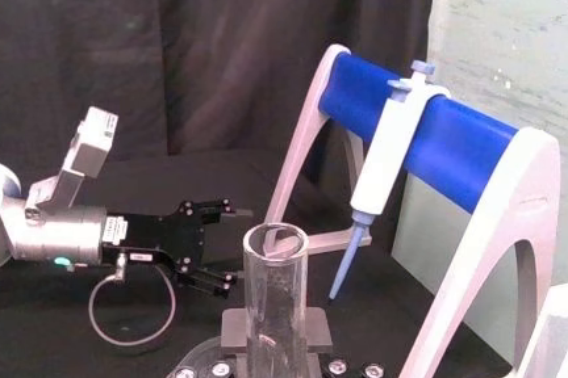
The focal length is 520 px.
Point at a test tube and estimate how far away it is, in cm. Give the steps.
Position in the image: (275, 274)
Endpoints: (248, 327), (305, 325)
Span in pixels = √((305 − 248)² + (327 − 325)²) = 57 px
Actual span ≈ 1.5 cm
Depth = focal length × actual span ÷ span in pixels = 520 × 1.5 ÷ 57 = 13.7 cm
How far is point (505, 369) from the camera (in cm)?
51.8
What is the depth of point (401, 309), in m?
0.602
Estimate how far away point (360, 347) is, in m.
0.549
